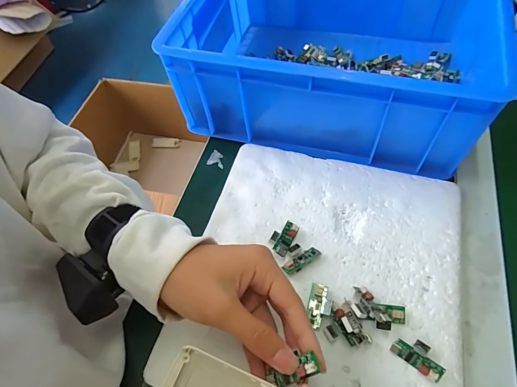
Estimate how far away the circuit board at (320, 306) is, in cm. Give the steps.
Opposite edges: (324, 285), (314, 329)
Physical span ≈ 4.1 cm
Span in the image = √((324 − 314)² + (329 − 285)²) = 45 px
Focal length ≈ 330 px
Depth = focal length × physical span ÷ span in the image = 330 × 4.1 ÷ 45 = 30.1 cm
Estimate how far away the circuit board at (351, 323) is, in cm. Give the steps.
Opposite edges: (333, 301), (360, 344)
Physical span ≈ 4.3 cm
Span in the image = √((360 − 333)² + (344 − 301)²) = 51 px
Depth = focal length × physical span ÷ span in the image = 330 × 4.3 ÷ 51 = 27.8 cm
